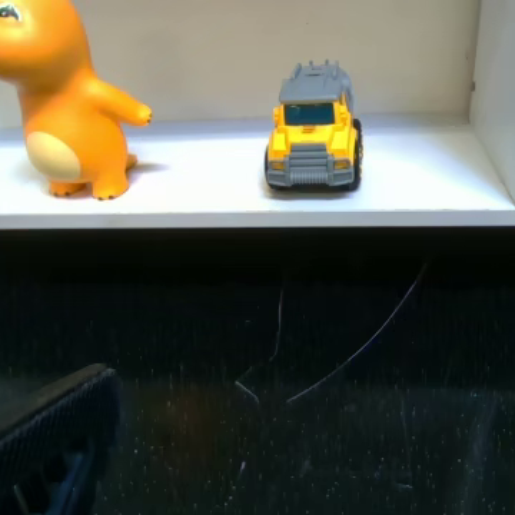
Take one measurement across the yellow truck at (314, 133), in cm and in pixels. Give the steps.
Physical span ~ 8.0 cm
Endpoints: (314, 65), (314, 186)
Apparent span = 186 - 65 = 121 px
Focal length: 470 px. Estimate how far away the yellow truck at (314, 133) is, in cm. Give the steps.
Depth = focal length * physical span / apparent span = 470 * 8.0 / 121 = 31.1 cm
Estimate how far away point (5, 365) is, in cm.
32.9
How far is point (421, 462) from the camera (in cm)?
24.8
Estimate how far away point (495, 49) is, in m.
0.341
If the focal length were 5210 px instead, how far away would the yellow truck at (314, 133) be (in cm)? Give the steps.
Depth = focal length * physical span / apparent span = 5210 * 8.0 / 121 = 344.5 cm
